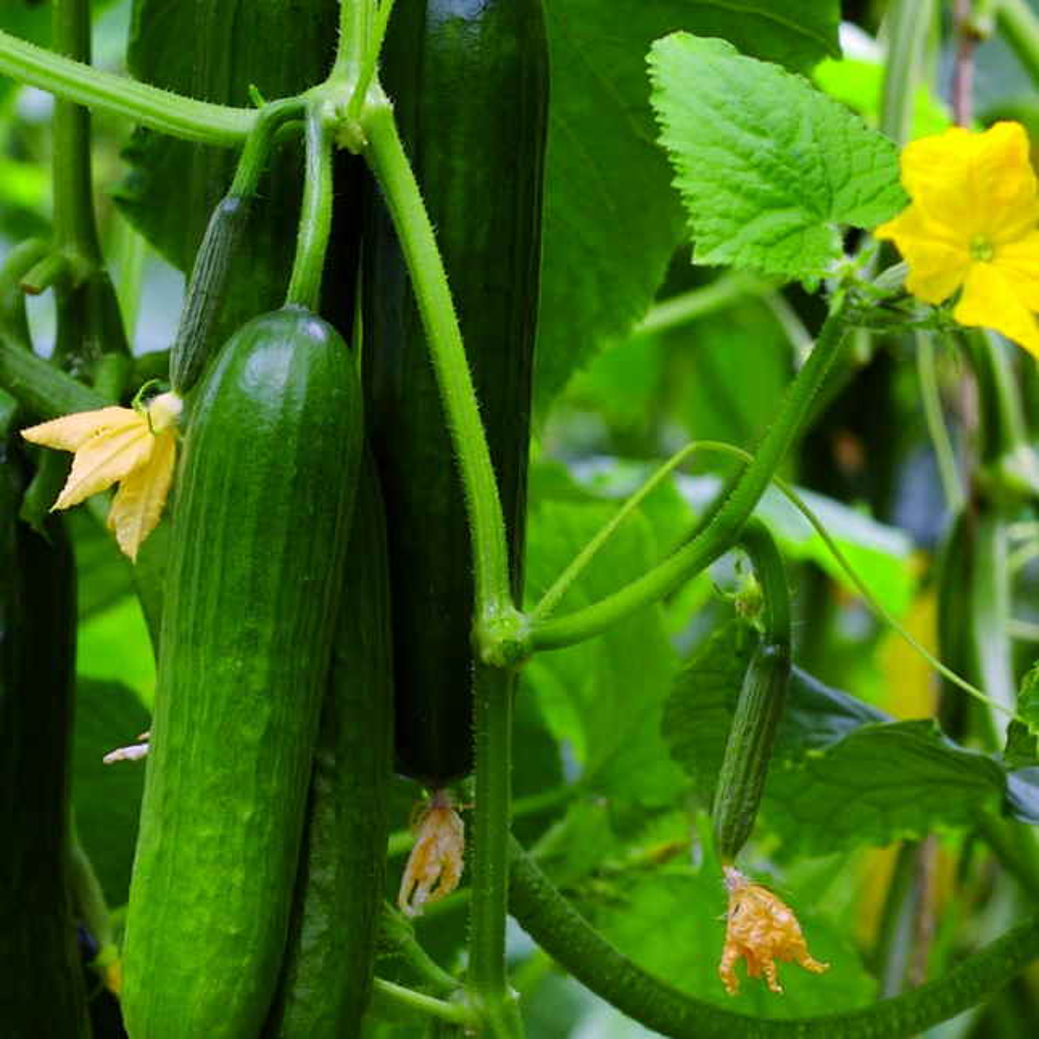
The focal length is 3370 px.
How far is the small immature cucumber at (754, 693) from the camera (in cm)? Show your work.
Edge pixels: (761, 522), (726, 868)
True size ≈ 7.7 cm
Apparent size = sqrt((761 - 726)^2 + (868 - 522)^2) = 348 px
Depth = focal length * true size / apparent size = 3370 * 7.7 / 348 = 74.6 cm
